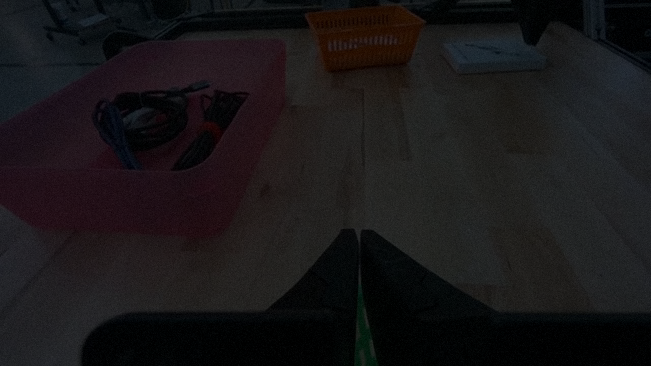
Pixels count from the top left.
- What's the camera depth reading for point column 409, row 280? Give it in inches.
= 2.8
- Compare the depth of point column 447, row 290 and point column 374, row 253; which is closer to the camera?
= point column 447, row 290
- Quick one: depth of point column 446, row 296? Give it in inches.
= 2.5
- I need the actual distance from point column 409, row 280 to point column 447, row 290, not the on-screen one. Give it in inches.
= 0.3
